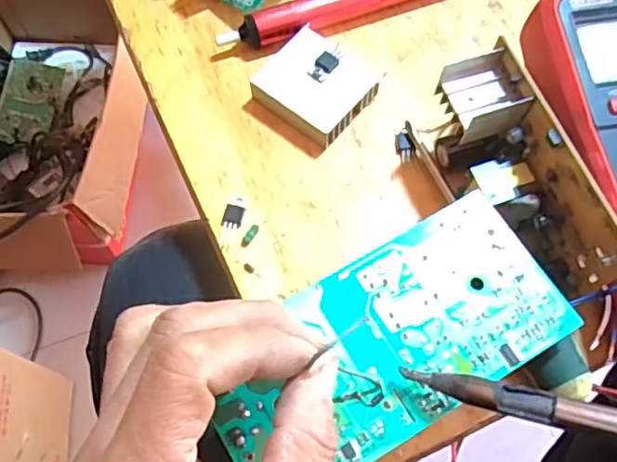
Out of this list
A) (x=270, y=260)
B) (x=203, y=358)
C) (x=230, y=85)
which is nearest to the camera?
(x=203, y=358)

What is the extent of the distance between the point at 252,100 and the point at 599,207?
18.6 cm

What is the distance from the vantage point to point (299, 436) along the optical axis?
19.6 centimetres

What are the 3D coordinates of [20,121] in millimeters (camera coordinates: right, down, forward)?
(-419, -160, 908)

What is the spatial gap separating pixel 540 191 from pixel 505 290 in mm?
57

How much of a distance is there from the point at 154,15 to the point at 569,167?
25.0 cm

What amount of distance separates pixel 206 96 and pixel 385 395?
195mm

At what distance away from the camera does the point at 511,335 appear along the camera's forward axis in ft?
0.83

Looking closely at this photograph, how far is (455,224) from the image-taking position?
0.27 metres

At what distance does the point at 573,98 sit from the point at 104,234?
63.3 centimetres

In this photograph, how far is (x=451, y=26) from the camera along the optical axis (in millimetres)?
364

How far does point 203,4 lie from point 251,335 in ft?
0.82

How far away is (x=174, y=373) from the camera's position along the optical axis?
6.92 inches

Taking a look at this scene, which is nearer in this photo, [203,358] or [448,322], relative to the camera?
[203,358]

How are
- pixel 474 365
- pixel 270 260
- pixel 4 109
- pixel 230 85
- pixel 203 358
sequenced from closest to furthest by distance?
pixel 203 358, pixel 474 365, pixel 270 260, pixel 230 85, pixel 4 109

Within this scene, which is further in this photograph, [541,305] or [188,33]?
[188,33]

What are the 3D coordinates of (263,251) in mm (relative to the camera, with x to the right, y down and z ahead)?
(-23, 10, 313)

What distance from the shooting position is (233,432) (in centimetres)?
24.1

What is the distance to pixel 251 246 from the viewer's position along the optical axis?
314 mm

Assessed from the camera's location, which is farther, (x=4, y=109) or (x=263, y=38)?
(x=4, y=109)

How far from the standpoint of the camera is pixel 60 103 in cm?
91.9

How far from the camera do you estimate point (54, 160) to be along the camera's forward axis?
88.2cm

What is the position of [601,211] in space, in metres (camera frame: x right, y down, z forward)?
(0.120, -0.008, 0.256)
